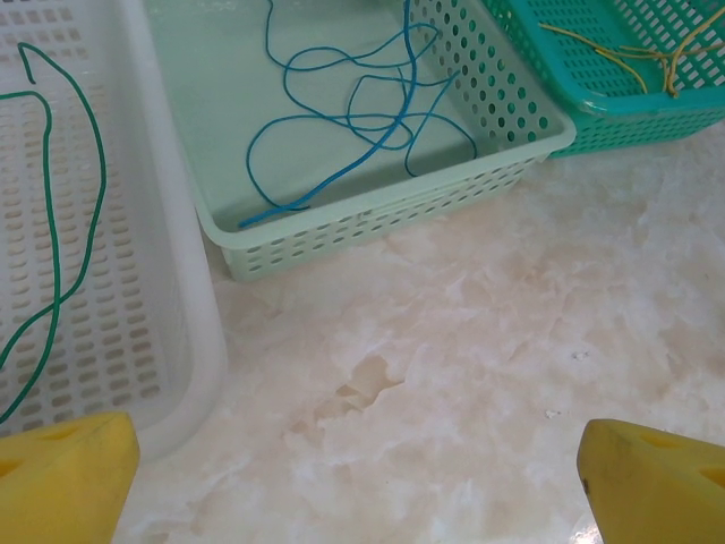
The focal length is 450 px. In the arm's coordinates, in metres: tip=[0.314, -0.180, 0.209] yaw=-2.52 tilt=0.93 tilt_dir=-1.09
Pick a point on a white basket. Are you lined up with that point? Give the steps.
White basket: pixel (139, 329)
Spot straight below the gripper: (299, 475)
Error right in the picture ≈ -0.105 m
Error up in the picture ≈ 0.083 m
Picture right, in the arm's axes = (cos(yaw), sin(yaw)) = (cos(-2.52), sin(-2.52)) = (-0.813, -0.582)
Picture up, in the arm's axes = (-sin(yaw), cos(yaw)) = (0.582, -0.813)
Move = error right × picture right + error up × picture up = -0.105 × (-0.813, -0.582) + 0.083 × (0.582, -0.813) = (0.134, -0.006) m
Target = tip + move = (0.314, -0.180) + (0.134, -0.006) = (0.448, -0.186) m
Distance to move = √(0.134² + (-0.006)²) = 0.134 m
Lined up (within 0.02 m)? 0.134 ≥ 0.02, so no
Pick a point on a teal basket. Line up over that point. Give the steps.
Teal basket: pixel (613, 113)
Spot straight below the gripper: (299, 475)
Error right in the picture ≈ 0.180 m
Error up in the picture ≈ 0.209 m
Picture right, in the arm's axes = (cos(yaw), sin(yaw)) = (cos(-2.52), sin(-2.52)) = (-0.813, -0.582)
Picture up, in the arm's axes = (-sin(yaw), cos(yaw)) = (0.582, -0.813)
Move = error right × picture right + error up × picture up = 0.180 × (-0.813, -0.582) + 0.209 × (0.582, -0.813) = (-0.025, -0.275) m
Target = tip + move = (0.314, -0.180) + (-0.025, -0.275) = (0.289, -0.455) m
Distance to move = √((-0.025)² + (-0.275)²) = 0.276 m
Already lined up (within 0.02 m)? 0.276 ≥ 0.02, so no
